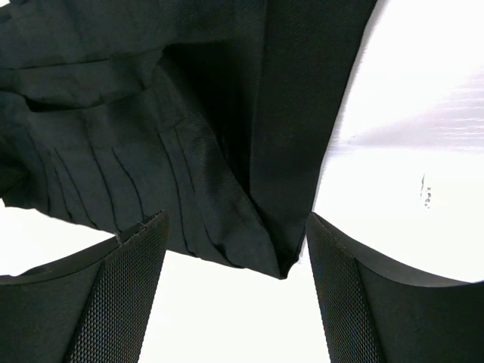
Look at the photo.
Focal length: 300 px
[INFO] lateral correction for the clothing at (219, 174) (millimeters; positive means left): 13
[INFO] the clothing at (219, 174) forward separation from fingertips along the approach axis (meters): 0.046
